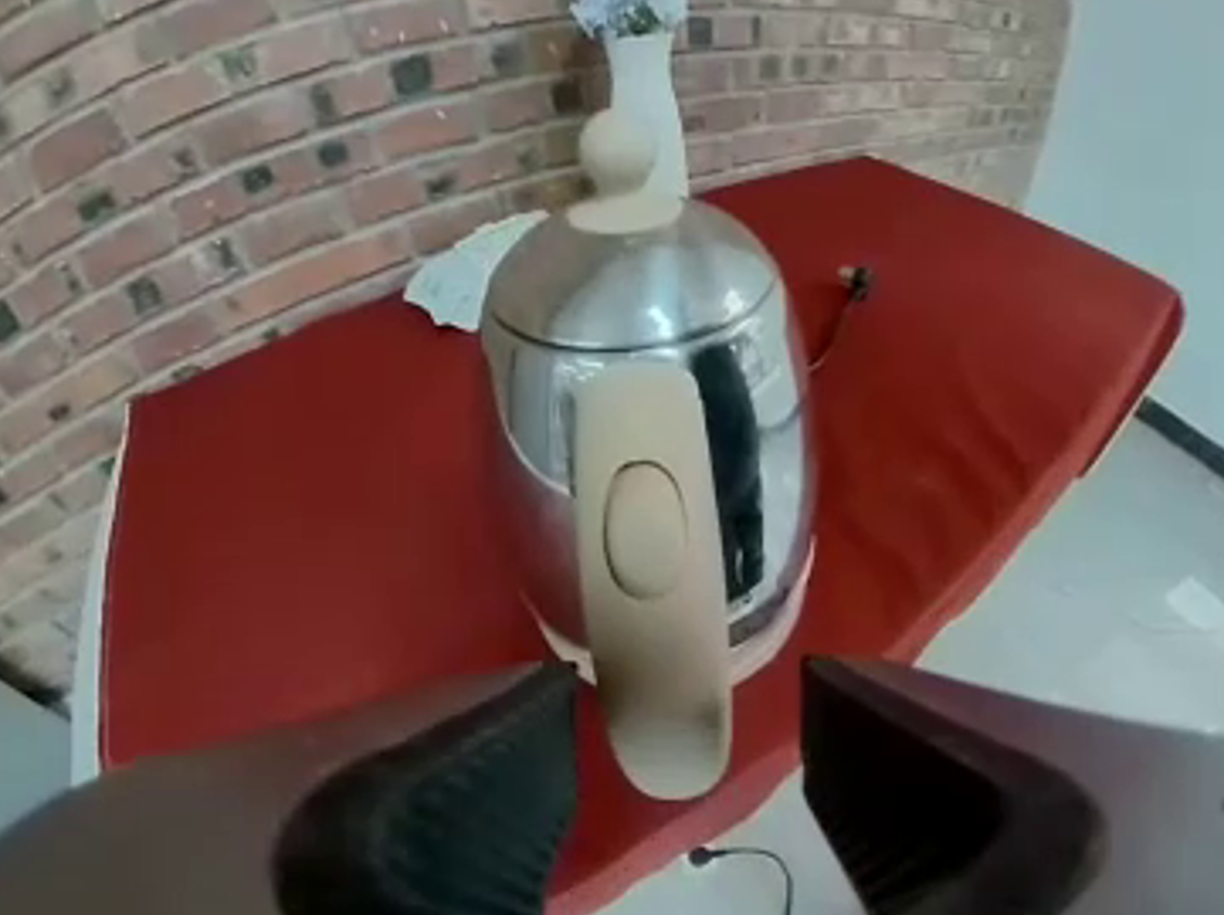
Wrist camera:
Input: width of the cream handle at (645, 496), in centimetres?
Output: I'd estimate 3.0 centimetres.
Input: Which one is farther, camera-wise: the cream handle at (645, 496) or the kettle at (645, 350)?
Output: It would be the kettle.
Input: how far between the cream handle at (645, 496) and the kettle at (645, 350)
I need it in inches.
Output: Around 1.8 inches, point to point.
